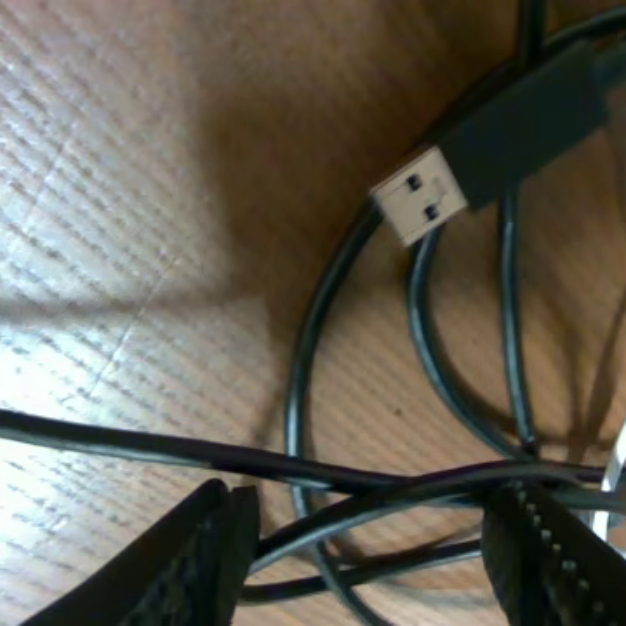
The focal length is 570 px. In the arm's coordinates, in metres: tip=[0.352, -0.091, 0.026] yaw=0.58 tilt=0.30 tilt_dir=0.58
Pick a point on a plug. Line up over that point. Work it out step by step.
Plug: pixel (419, 197)
Where the gripper would land: (350, 475)
Offset right in the picture ≈ 0.016 m
Offset up in the picture ≈ 0.048 m
Picture right, in the arm's axes = (cos(yaw), sin(yaw)) = (cos(0.58), sin(0.58)) = (0.836, 0.548)
Picture up, in the arm's axes = (-sin(yaw), cos(yaw)) = (-0.548, 0.836)
Move = offset right × picture right + offset up × picture up = 0.016 × (0.836, 0.548) + 0.048 × (-0.548, 0.836) = (-0.013, 0.049) m
Target = tip + move = (0.352, -0.091) + (-0.013, 0.049) = (0.339, -0.042) m
Distance to move = √((-0.013)² + 0.049²) = 0.051 m
Already lined up (within 0.02 m)? 0.051 ≥ 0.02, so no
